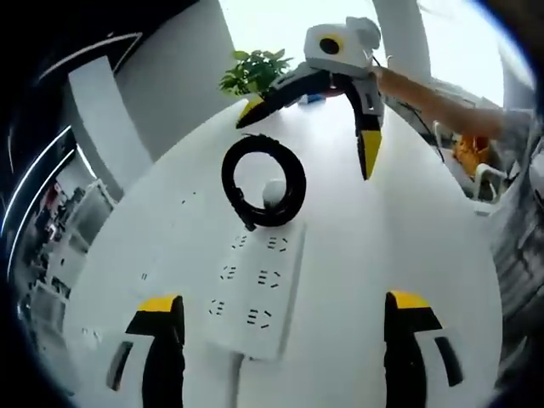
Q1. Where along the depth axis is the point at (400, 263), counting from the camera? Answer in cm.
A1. 18 cm

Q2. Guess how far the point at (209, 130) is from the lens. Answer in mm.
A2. 825 mm

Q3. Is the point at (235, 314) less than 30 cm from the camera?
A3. yep

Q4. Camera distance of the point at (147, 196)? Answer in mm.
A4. 472 mm

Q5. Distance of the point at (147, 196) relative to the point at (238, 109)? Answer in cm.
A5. 90 cm

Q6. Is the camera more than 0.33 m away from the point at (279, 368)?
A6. nope

